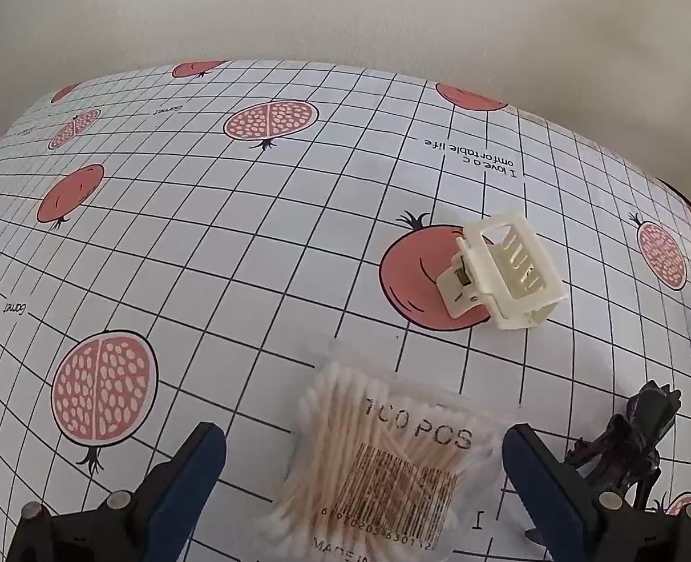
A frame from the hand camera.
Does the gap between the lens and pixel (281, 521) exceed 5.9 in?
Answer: no
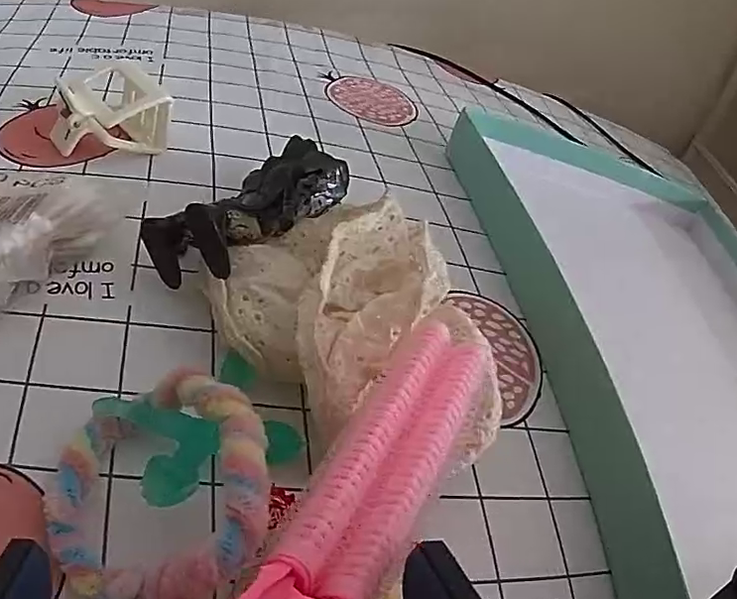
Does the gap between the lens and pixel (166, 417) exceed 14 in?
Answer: no
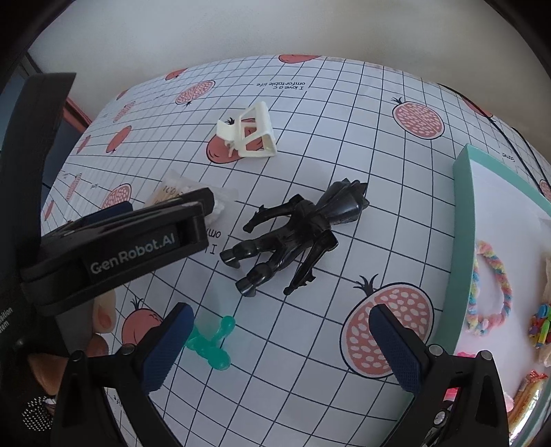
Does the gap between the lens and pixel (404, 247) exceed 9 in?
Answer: no
